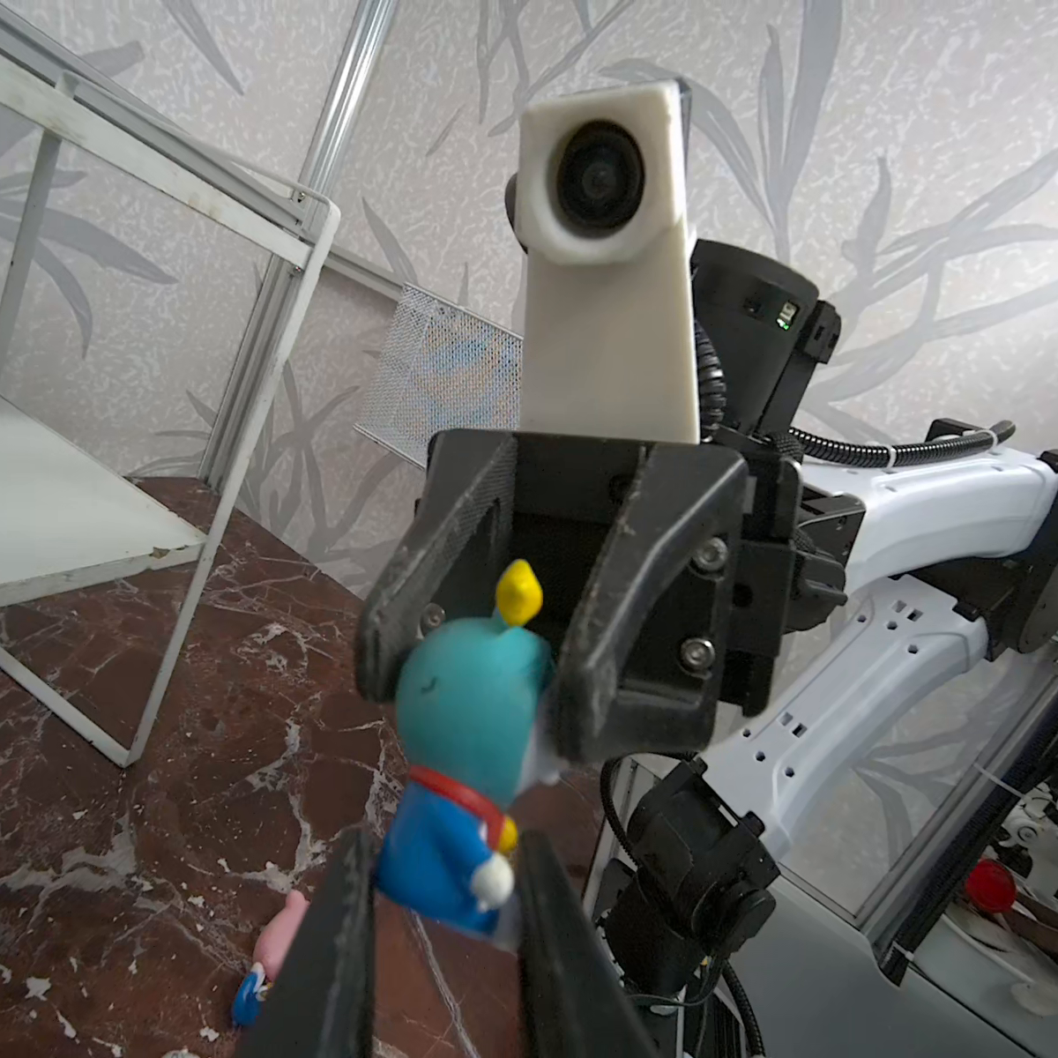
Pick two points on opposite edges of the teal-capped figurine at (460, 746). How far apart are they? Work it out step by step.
True span ≈ 2.3 cm
Opposite edges: (400, 739), (555, 757)
Apparent span = sqrt((555 - 400)^2 + (757 - 739)^2) = 156 px
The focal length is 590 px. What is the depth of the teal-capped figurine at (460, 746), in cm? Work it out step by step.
Distance from the camera = focal length * true span / apparent span = 590 * 2.3 / 156 = 8.7 cm
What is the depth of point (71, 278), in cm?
66.5
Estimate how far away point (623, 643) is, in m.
0.094
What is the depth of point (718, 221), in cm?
66.7
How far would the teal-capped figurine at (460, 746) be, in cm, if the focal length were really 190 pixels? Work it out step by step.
Distance from the camera = focal length * true span / apparent span = 190 * 2.3 / 156 = 2.8 cm
